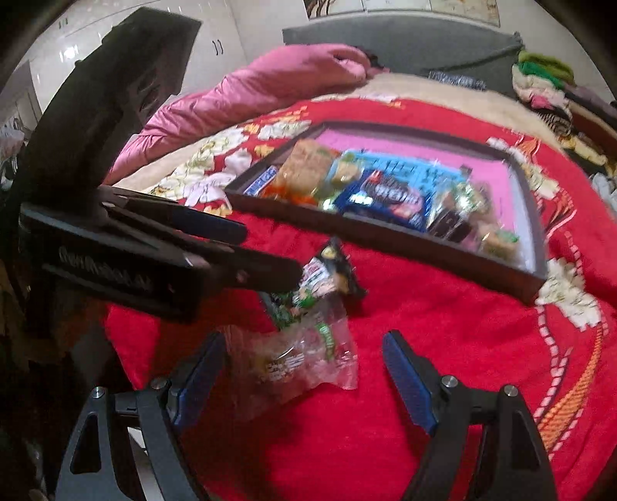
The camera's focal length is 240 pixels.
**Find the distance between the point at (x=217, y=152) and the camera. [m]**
0.37 m

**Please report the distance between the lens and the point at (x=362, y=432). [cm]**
10 cm

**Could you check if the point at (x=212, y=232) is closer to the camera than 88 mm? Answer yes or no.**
no

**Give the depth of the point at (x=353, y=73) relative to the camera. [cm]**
73 cm

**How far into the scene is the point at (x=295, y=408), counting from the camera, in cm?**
12 cm

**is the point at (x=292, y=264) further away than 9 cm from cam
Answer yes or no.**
yes

